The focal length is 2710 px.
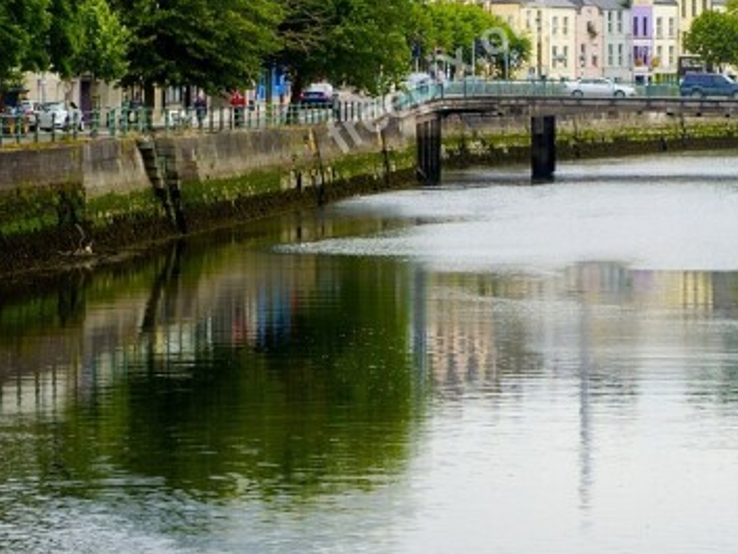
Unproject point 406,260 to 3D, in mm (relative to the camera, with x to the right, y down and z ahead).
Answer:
(990, -439, 71349)

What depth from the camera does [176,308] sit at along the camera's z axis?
5966cm

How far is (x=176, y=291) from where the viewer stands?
63.5 meters

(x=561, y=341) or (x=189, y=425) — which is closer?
(x=189, y=425)

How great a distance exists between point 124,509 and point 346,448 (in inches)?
205

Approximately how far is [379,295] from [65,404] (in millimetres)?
17934

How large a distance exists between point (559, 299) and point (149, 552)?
29.2 m

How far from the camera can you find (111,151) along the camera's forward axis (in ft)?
246

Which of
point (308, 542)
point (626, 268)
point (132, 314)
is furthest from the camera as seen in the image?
point (626, 268)

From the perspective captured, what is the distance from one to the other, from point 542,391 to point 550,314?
40.1 ft

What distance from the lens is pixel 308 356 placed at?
50935mm

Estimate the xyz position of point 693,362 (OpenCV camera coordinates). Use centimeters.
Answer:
(591, 157, 4935)

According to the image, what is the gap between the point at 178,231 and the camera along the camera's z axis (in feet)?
263

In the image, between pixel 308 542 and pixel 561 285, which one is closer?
pixel 308 542

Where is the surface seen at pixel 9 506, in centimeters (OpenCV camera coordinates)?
(-466, 298, 3564)

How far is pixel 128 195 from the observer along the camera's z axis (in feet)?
249

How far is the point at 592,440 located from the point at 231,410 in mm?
6583

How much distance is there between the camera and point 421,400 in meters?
44.7

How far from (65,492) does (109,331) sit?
18.4m

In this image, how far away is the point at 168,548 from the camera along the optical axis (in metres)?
32.8

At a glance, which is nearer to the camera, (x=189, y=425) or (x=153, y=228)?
(x=189, y=425)

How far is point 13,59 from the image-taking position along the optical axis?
6977cm

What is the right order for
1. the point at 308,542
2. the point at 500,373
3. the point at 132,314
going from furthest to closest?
the point at 132,314 → the point at 500,373 → the point at 308,542
